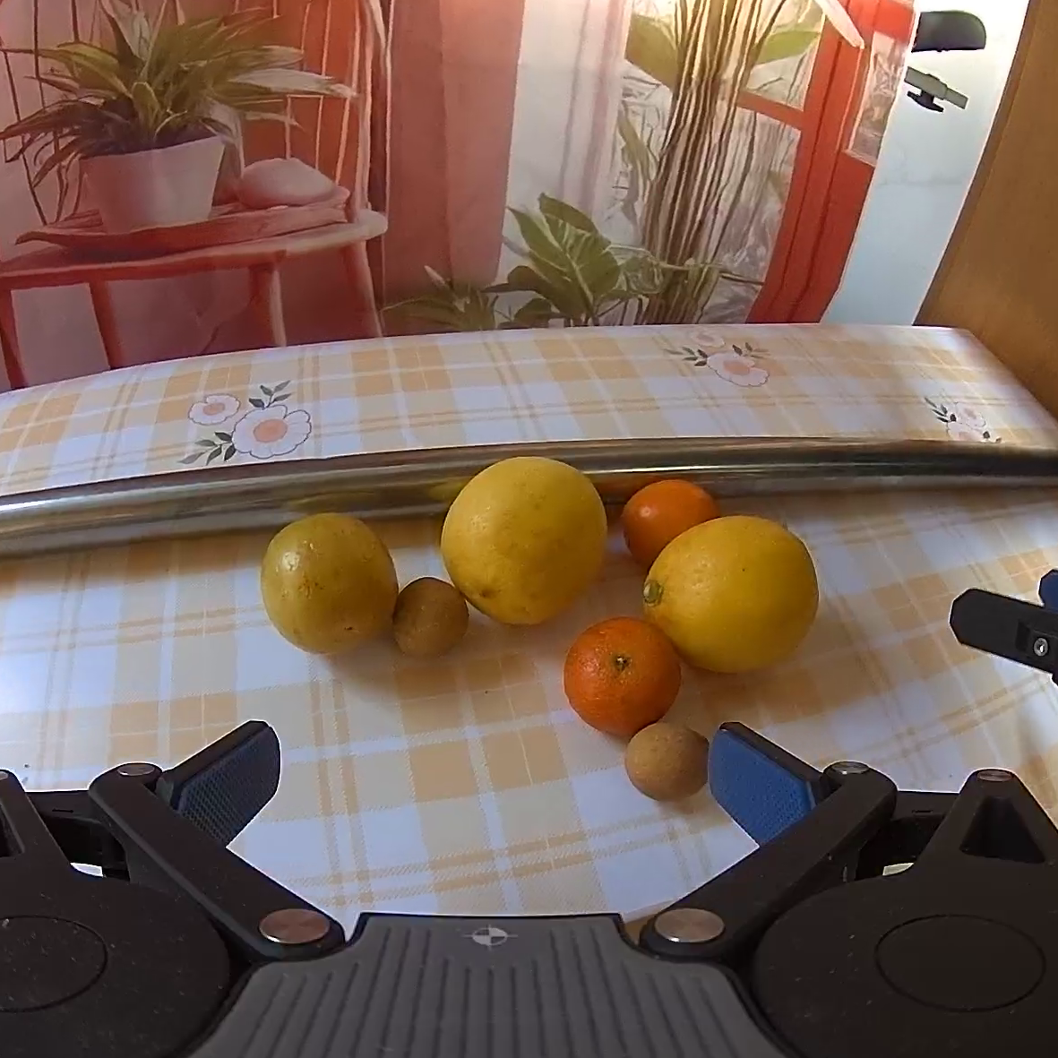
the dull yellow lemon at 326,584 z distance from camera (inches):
8.0
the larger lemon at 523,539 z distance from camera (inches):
8.3
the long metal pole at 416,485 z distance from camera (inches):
10.0
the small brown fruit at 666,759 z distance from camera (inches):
7.5
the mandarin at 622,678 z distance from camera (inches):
7.9
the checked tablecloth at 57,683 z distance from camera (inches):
8.3
